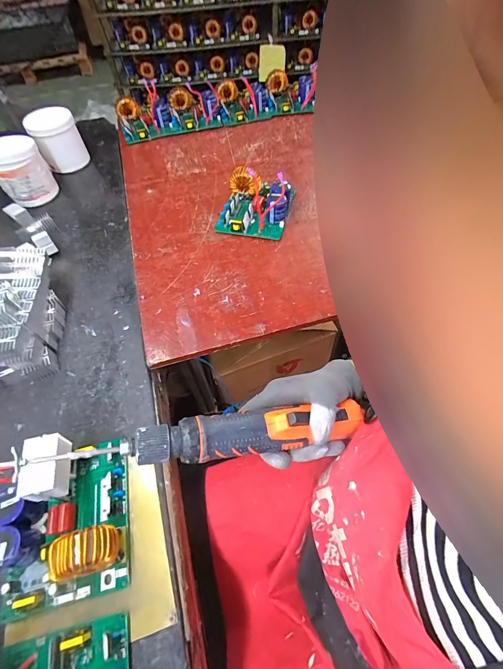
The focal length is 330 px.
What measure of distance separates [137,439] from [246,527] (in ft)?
0.913

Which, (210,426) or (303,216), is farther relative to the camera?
(303,216)

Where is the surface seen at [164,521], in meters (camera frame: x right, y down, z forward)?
(-0.095, 0.205, 0.361)

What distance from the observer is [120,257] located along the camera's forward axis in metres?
0.579

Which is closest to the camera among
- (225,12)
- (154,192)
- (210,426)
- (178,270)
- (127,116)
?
(210,426)

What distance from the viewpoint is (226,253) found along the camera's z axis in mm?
568

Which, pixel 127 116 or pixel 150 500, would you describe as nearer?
pixel 150 500

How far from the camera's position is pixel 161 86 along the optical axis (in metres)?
1.300

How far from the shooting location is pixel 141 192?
0.684 meters

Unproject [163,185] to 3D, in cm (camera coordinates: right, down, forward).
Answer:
(-18.4, -31.5, 69.5)

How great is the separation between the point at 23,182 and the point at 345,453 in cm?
76.5

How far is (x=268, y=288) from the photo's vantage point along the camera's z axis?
51.6 cm

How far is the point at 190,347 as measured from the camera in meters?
0.463

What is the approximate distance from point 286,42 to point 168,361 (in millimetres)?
1359

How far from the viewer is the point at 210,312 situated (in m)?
0.496

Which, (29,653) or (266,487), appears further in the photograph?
(266,487)

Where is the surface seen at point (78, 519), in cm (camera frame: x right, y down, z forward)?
(-18.8, 20.2, 35.9)

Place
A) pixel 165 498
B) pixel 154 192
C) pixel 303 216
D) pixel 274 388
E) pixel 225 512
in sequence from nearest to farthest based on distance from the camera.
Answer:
pixel 274 388 < pixel 165 498 < pixel 225 512 < pixel 303 216 < pixel 154 192

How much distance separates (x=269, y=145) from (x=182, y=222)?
12.79 inches

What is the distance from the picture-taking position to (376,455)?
27.4cm

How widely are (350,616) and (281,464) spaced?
211mm

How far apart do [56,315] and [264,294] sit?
317 millimetres

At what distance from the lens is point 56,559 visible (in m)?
0.289
